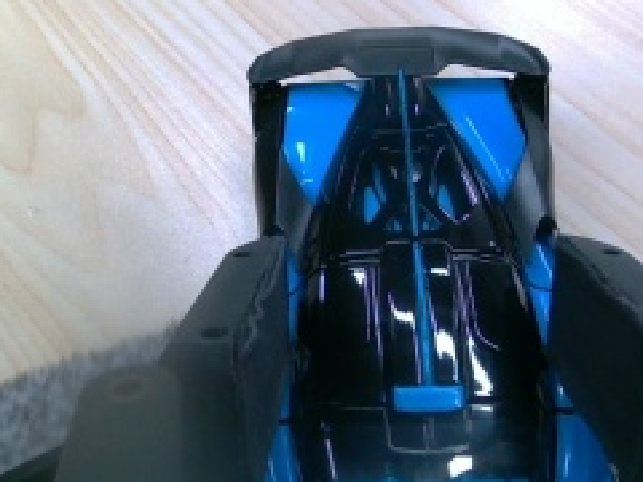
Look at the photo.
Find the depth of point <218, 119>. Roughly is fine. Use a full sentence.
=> Looking through the camera, point <218, 119> is about 7 inches away.
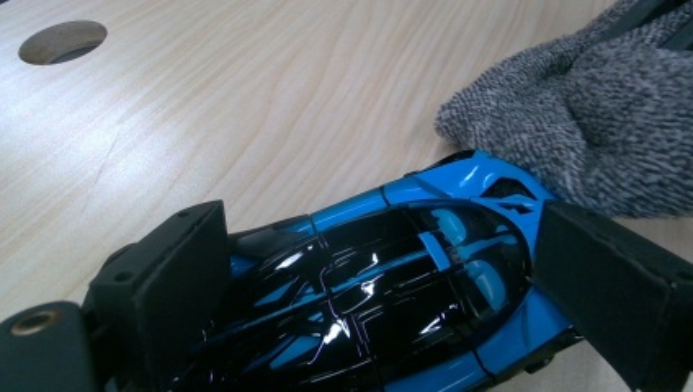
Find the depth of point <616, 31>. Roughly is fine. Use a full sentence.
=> Looking through the camera, point <616, 31> is about 6 inches away.
